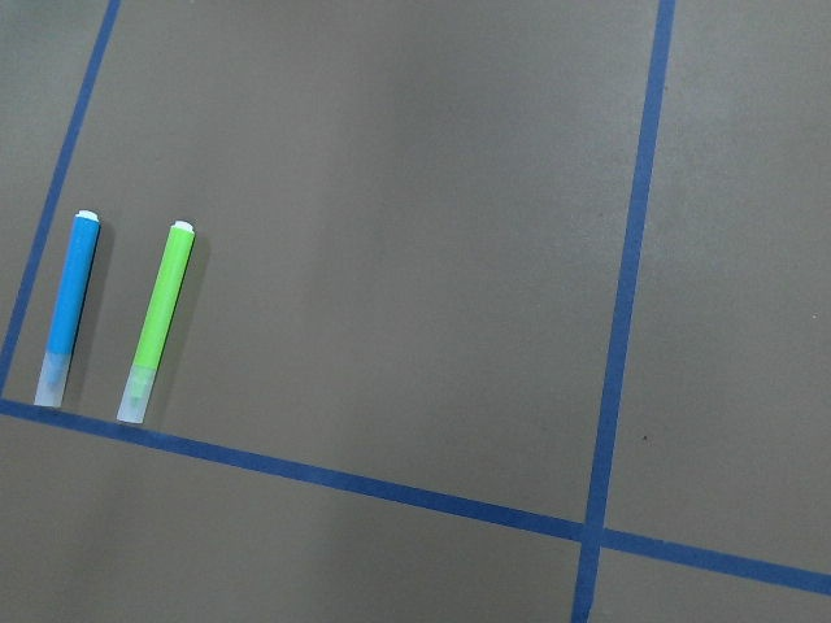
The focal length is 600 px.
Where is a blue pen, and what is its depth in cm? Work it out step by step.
Position in the image: (85, 226)
Endpoints: (46, 405), (89, 212)
Size in the image = sqrt((89 - 46)^2 + (405 - 212)^2) = 198 px
Real size: about 13.1 cm
Depth = focal length * real size / size in the image = 600 * 13.1 / 198 = 39.7 cm
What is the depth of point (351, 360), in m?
0.370
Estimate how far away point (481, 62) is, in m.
0.399
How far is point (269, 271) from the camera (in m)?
0.392
